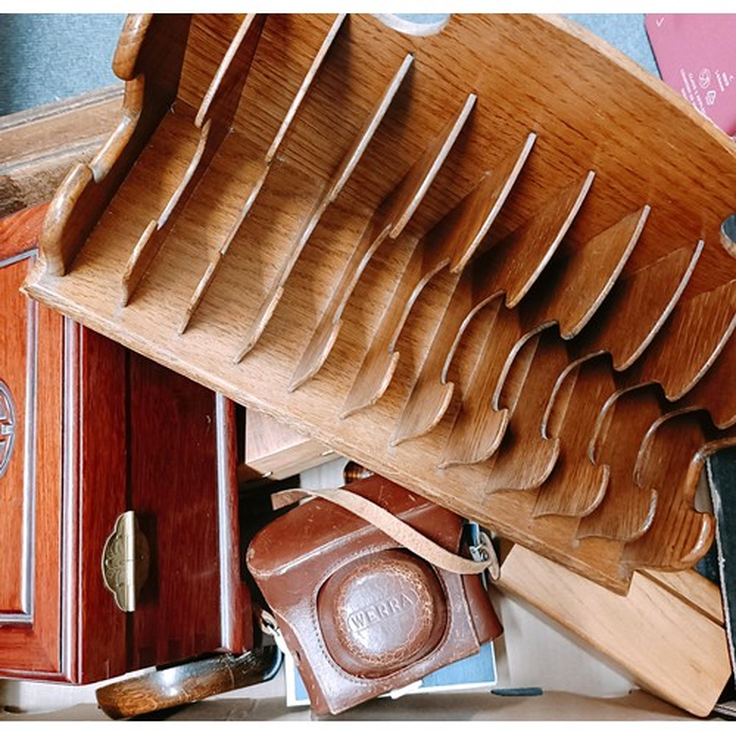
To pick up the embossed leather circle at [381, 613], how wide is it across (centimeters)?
I'd estimate 6.3 cm.
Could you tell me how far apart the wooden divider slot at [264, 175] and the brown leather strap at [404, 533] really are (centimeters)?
Estimated: 23.1 cm.
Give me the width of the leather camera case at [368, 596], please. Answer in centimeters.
About 12.9 cm across.
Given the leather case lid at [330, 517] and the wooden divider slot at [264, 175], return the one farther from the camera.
Farther: the leather case lid
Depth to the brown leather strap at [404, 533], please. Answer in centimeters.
It's roughly 63.8 cm from the lens.
